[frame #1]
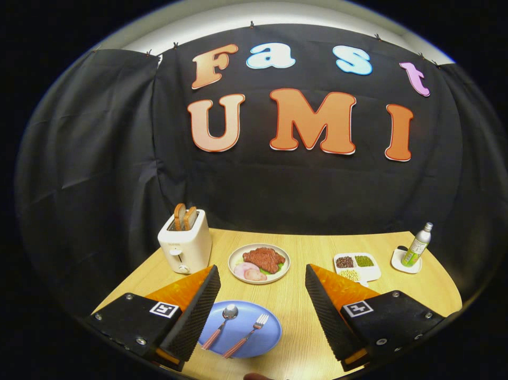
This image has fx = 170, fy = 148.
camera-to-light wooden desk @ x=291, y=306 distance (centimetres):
33.3
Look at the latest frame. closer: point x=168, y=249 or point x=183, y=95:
point x=168, y=249
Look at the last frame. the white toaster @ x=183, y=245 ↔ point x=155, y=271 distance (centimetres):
21.4
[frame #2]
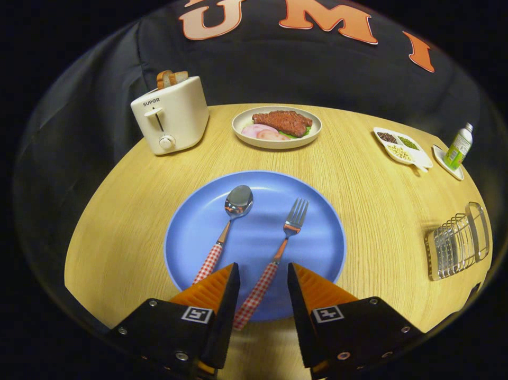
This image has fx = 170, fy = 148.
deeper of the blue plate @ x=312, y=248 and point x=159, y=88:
point x=159, y=88
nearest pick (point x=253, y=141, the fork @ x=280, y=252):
fork @ x=280, y=252
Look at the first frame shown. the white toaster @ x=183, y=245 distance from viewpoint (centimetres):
41.6
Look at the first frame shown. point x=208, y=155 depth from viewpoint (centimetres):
80.5
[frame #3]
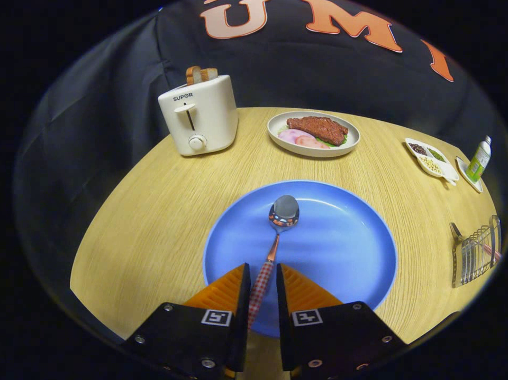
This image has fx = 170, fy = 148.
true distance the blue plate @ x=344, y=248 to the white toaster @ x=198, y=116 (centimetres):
31.2
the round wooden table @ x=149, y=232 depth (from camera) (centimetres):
21.4
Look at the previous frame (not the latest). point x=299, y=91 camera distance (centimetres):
53.2
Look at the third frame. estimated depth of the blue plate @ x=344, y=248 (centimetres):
16.3
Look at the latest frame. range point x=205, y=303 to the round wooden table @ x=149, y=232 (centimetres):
18.4
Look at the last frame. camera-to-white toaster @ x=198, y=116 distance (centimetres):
26.4
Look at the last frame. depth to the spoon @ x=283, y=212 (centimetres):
19.6
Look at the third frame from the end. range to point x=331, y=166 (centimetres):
65.1
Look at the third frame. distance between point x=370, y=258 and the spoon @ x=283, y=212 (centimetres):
12.0
